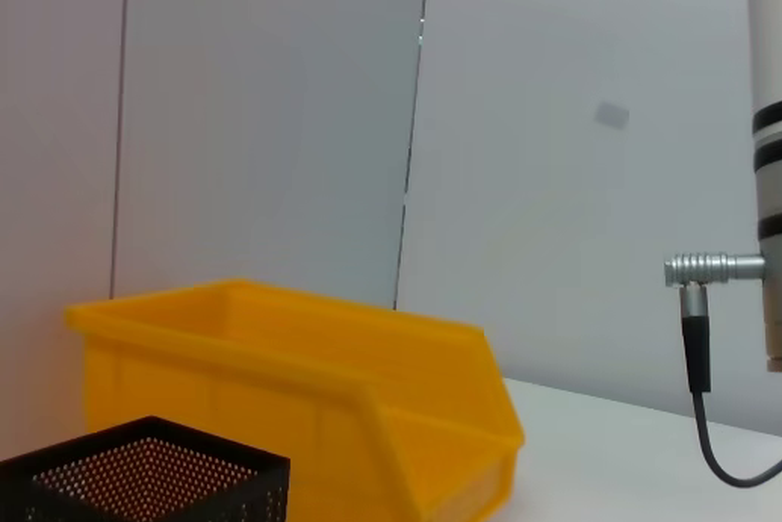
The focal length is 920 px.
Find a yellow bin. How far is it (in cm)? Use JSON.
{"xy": [333, 415], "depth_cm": 43.6}
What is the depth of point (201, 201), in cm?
63.7
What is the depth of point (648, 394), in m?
0.889
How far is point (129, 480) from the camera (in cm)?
36.6
